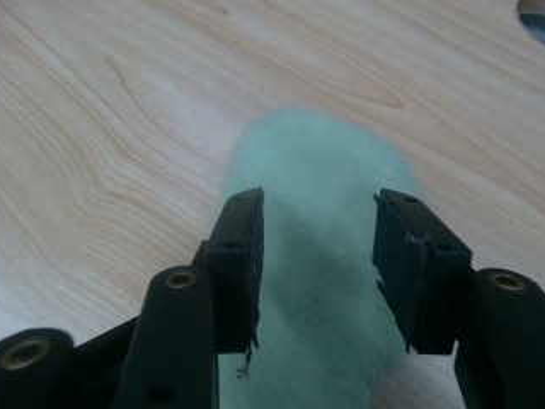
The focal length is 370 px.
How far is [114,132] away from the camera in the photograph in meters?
0.157

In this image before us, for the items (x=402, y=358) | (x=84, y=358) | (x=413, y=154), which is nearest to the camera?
(x=84, y=358)

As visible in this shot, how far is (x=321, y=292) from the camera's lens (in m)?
0.114

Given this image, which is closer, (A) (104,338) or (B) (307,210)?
(A) (104,338)

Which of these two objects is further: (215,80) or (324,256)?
(215,80)

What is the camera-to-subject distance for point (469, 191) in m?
0.146

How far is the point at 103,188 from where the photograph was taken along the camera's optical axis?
146mm

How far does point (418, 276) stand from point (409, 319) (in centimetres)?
1.0

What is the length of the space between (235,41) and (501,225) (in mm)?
142

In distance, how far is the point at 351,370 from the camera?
10.2 cm

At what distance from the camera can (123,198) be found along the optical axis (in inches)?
5.69

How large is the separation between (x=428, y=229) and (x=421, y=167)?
79mm

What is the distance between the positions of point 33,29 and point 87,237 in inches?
4.54

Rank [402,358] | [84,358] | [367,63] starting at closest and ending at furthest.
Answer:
[84,358] < [402,358] < [367,63]

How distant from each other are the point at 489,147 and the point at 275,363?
12.6 cm

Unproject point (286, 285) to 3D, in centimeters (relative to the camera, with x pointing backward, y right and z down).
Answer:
(-11.6, 0.5, 2.5)

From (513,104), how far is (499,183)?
0.043m

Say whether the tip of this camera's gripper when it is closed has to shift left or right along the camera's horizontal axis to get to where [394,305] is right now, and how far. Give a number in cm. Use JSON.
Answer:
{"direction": "right", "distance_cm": 1.7}

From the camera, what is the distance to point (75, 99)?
163mm

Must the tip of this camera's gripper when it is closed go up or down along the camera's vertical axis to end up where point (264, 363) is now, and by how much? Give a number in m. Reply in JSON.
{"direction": "down", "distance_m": 0.037}

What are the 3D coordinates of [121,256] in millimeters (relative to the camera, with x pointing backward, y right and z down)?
(-135, -54, 19)

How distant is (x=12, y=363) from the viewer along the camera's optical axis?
54 mm

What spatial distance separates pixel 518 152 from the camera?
0.153 meters

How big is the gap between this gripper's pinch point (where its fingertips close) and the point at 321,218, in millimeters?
18

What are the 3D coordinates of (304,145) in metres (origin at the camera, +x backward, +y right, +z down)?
(-0.150, 0.013, -0.024)

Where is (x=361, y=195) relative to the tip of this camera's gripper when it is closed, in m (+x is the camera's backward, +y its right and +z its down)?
(-0.024, 0.021, -0.010)

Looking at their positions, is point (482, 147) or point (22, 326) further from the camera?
point (482, 147)
